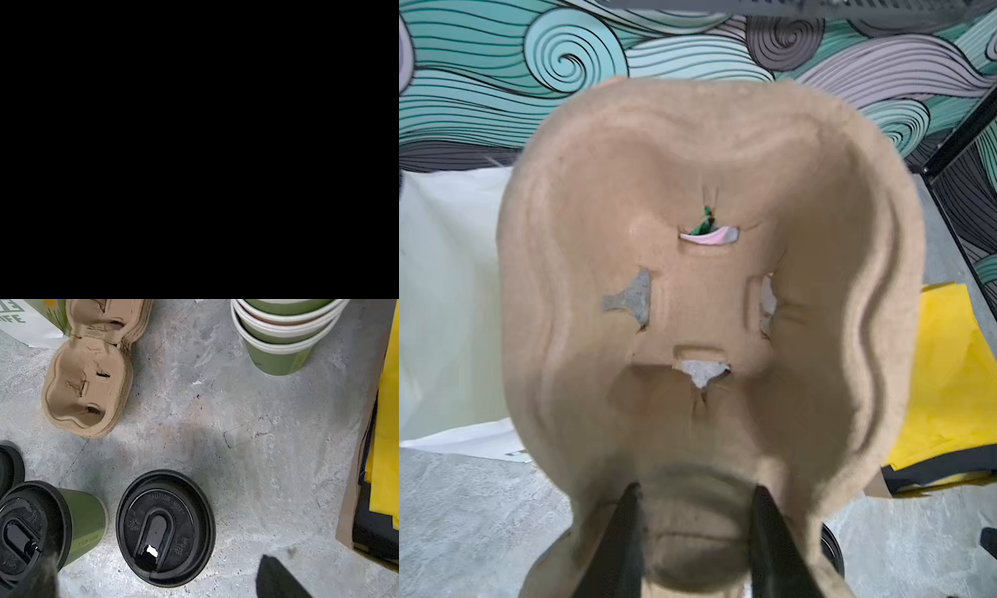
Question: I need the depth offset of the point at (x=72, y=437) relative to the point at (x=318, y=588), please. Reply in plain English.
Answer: 2.6 in more distance.

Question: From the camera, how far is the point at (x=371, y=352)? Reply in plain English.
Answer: Depth: 13.4 in.

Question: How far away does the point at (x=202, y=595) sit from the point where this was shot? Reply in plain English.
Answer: Somewhere near 13.8 in.

